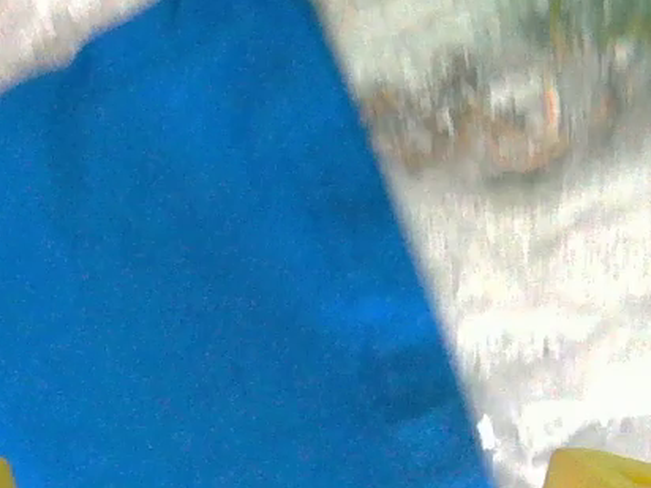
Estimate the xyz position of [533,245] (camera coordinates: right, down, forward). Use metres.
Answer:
(0.049, 0.000, 0.151)

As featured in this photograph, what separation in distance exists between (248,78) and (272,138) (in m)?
0.016

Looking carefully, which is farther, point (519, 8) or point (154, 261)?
point (154, 261)

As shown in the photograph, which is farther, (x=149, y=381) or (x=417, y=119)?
(x=149, y=381)

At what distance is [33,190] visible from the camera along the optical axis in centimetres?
16.5

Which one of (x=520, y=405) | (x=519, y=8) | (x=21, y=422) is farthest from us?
(x=21, y=422)

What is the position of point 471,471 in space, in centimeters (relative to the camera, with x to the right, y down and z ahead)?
(3.9, 6.1, 16.8)

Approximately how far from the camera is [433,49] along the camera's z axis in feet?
0.469

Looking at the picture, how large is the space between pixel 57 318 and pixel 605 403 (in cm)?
14.9

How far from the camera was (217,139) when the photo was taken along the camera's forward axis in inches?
6.08

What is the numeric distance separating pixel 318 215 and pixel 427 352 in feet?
0.149

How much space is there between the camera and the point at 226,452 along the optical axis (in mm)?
177

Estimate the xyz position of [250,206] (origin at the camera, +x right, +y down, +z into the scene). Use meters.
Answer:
(-0.019, -0.010, 0.158)

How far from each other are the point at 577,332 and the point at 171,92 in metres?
0.117

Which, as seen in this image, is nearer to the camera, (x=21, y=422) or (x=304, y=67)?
(x=304, y=67)

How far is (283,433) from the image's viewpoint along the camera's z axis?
0.173 metres

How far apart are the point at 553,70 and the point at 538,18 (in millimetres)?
12

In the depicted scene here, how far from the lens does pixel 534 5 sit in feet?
0.454

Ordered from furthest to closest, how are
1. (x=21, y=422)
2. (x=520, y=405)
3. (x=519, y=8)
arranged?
(x=21, y=422), (x=520, y=405), (x=519, y=8)

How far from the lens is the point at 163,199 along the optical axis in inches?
6.32

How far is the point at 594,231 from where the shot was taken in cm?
14.9

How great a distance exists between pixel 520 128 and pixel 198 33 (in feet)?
0.261

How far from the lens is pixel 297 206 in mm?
156
